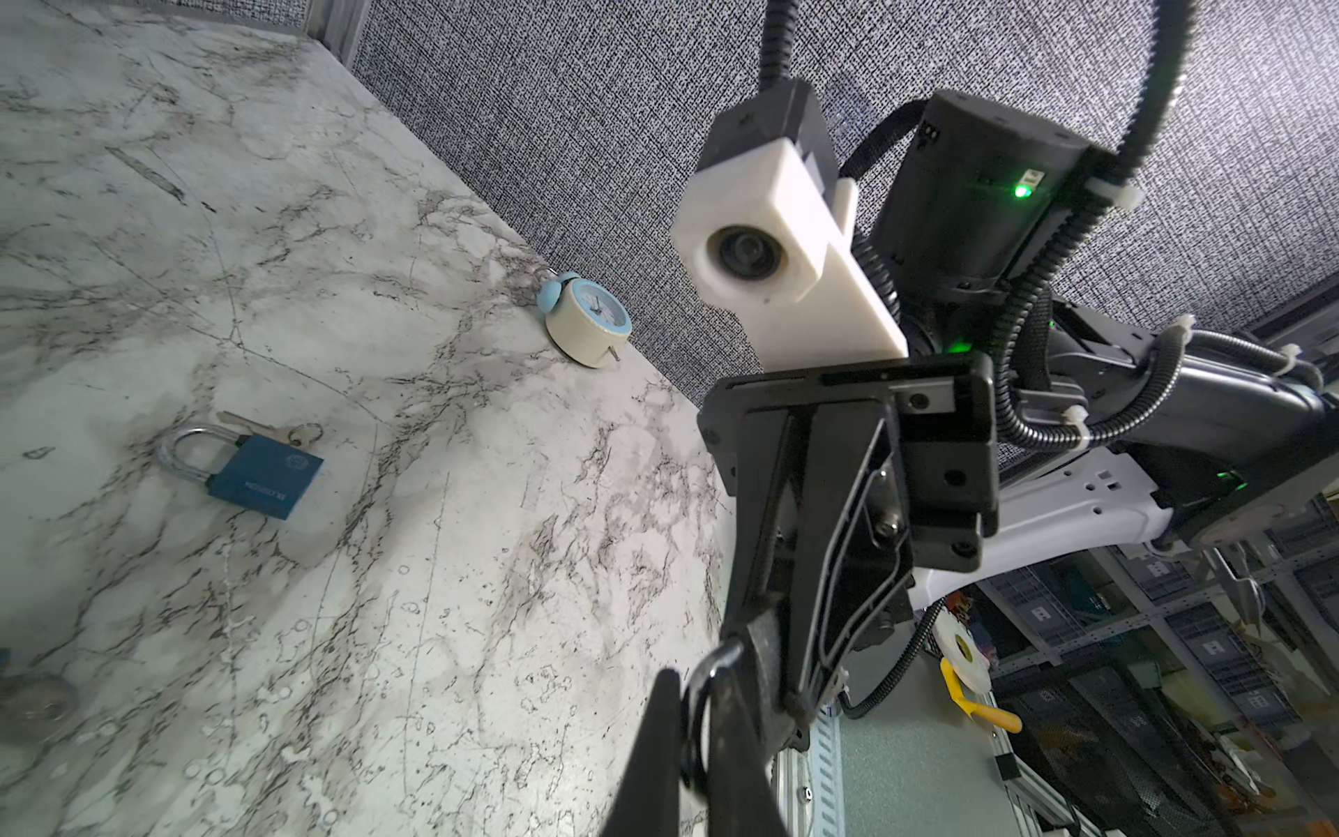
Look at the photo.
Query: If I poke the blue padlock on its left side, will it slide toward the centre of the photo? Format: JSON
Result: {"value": "yes"}
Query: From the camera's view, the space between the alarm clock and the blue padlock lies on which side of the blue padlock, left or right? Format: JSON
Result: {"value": "right"}
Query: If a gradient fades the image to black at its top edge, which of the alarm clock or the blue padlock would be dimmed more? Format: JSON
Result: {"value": "the alarm clock"}
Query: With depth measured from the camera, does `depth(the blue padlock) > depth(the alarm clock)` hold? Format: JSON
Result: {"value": "no"}
